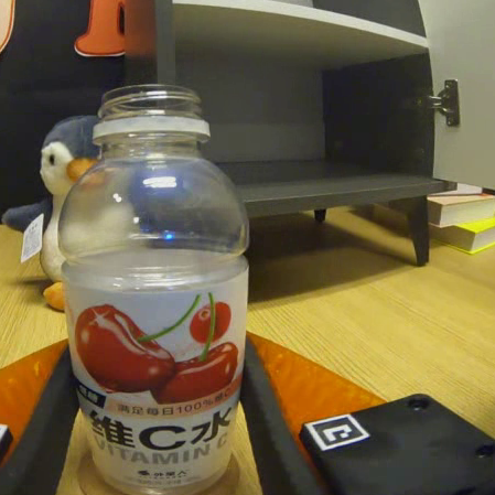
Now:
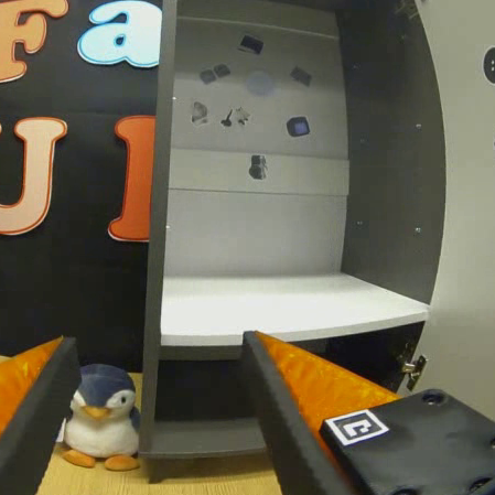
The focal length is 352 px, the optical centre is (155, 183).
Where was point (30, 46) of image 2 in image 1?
out of view
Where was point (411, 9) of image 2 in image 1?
out of view
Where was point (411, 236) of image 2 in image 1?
[383, 0]
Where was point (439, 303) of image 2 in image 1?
[434, 28]
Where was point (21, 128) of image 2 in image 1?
out of view
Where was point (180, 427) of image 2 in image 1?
hidden
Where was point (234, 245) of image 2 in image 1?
hidden
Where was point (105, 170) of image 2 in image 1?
out of view
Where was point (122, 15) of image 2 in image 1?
out of view
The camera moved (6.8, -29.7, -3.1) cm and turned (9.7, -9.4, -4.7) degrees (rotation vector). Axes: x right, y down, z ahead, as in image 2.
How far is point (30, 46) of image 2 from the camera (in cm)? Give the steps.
Same point in image 1: out of view, so can't triangulate
Depth ≈ 77.7 cm
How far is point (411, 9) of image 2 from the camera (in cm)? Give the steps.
Same point in image 1: out of view, so can't triangulate
Depth ≈ 34.6 cm
